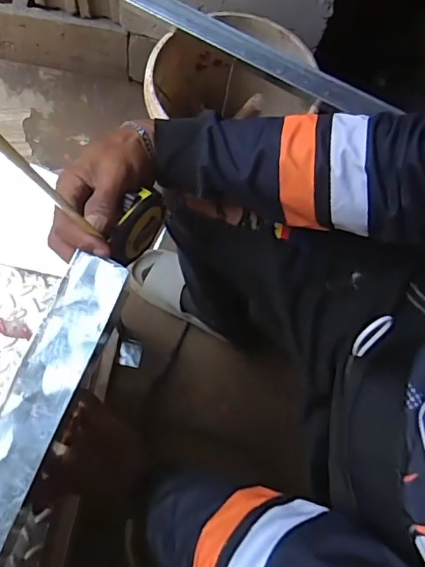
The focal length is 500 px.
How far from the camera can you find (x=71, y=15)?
3.180 feet

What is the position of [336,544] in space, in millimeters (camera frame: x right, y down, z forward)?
(77, 167, 404)

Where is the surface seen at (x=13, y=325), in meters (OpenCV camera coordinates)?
(-0.292, 0.053, 0.712)

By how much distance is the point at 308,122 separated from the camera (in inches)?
16.78

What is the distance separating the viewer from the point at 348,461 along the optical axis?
0.475m

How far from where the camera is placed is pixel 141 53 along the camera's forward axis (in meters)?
1.040

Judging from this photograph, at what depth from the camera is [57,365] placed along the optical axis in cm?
40.2

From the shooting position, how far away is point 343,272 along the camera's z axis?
536 mm

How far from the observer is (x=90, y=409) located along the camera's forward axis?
2.162 ft

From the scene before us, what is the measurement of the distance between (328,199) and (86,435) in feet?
1.360

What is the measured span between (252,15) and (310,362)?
638 millimetres

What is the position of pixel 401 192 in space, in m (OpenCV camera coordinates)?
(0.142, -0.077, 0.403)

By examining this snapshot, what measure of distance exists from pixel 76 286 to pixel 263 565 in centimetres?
24.1

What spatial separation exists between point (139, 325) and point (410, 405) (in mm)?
667

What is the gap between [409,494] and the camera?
1.366 feet

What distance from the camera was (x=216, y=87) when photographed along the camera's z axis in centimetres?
101.6

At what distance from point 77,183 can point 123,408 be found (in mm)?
660

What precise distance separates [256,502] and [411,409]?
0.492 ft
